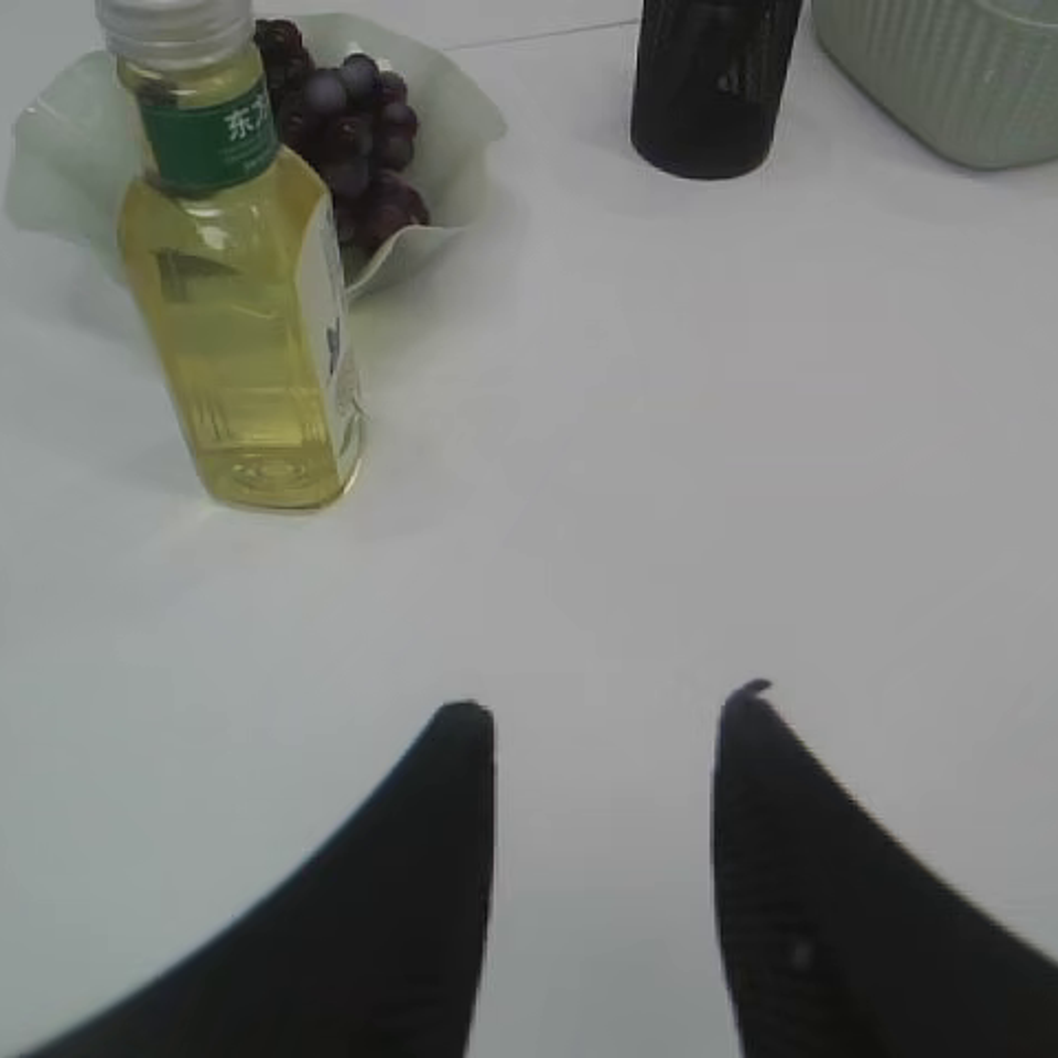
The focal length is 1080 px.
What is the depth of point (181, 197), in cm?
33.2
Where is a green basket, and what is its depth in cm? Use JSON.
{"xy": [1003, 82], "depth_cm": 55.2}
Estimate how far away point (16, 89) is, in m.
0.606
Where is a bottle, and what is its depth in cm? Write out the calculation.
Pixel: (228, 243)
Opposite edges: (127, 265), (337, 235)
Apparent size = √((337 − 127)² + (265 − 235)²) = 212 px
Real size ≈ 6.8 cm
Depth = focal length × real size ÷ apparent size = 1080 × 6.8 ÷ 212 = 34.6 cm
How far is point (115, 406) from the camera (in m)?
0.463
